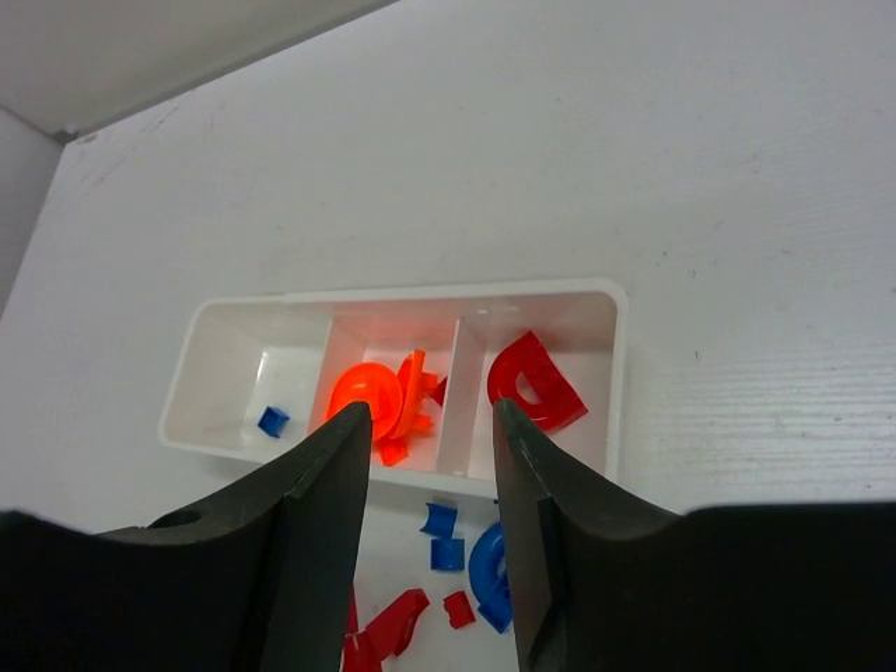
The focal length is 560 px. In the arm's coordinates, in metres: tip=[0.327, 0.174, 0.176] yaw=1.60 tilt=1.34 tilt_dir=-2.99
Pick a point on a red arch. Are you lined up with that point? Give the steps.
Red arch: pixel (535, 381)
Spot straight below the gripper: (584, 496)
Gap right in the picture ≈ -0.011 m
Gap up in the picture ≈ 0.053 m
Picture right, in the arm's axes = (cos(yaw), sin(yaw)) = (cos(1.60), sin(1.60)) = (-0.029, 1.000)
Picture up, in the arm's axes = (-sin(yaw), cos(yaw)) = (-1.000, -0.029)
Move = gap right * picture right + gap up * picture up = -0.011 * (-0.029, 1.000) + 0.053 * (-1.000, -0.029) = (-0.053, -0.013) m
Goal = tip + move = (0.327, 0.174) + (-0.053, -0.013) = (0.274, 0.161) m
Distance to move = sqrt((-0.053)^2 + (-0.013)^2) = 0.055 m
Lined up (within 0.02 m)? 0.055 >= 0.02, so no
